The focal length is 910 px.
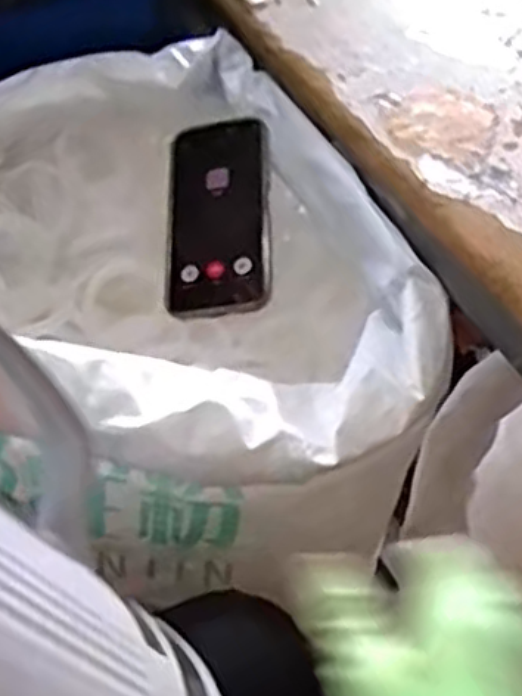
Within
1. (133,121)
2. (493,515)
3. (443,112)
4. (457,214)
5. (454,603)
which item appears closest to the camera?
(454,603)

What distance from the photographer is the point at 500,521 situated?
2.869 feet

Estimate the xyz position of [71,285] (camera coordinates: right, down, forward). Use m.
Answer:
(-0.145, -0.049, 0.701)

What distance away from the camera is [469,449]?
0.756 metres

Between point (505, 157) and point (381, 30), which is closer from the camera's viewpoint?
point (505, 157)

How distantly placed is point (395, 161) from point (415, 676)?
0.357 m

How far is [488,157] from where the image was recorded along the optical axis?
622 mm

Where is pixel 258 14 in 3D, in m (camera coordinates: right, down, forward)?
(-0.003, -0.283, 0.742)

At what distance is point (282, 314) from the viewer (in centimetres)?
65.3

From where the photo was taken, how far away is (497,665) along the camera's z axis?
388 mm

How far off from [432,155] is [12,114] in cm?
32.3

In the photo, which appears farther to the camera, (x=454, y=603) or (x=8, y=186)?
(x=8, y=186)

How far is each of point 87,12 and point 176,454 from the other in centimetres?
37.7

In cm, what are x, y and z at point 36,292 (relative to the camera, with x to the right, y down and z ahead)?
(-17.1, -4.4, 70.2)

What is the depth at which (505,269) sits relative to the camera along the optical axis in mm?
560

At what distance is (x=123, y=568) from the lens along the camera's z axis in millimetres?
642

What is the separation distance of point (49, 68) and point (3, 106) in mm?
56

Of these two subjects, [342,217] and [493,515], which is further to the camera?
[493,515]

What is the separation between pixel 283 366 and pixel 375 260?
103 millimetres

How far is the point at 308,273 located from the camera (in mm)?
722

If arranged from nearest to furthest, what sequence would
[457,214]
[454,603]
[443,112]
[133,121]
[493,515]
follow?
[454,603], [457,214], [443,112], [133,121], [493,515]

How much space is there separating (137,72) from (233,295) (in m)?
0.215

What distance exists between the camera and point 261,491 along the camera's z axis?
58.4 centimetres
